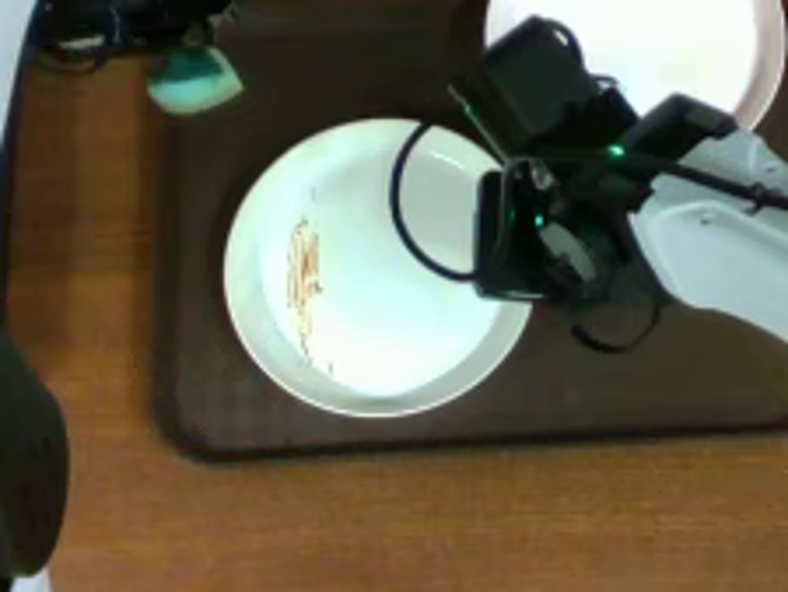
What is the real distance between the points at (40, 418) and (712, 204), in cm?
26.0
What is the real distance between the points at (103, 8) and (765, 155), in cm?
31.3
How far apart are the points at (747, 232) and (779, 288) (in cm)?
2.6
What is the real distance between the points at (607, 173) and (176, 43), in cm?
23.3
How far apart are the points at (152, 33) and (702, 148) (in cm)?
28.1
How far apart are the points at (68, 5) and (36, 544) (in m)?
0.303
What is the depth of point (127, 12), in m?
0.740
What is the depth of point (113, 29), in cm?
74.7
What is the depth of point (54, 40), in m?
0.750
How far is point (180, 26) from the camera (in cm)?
76.5
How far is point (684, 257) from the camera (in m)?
0.641
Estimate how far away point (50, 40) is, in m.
0.751
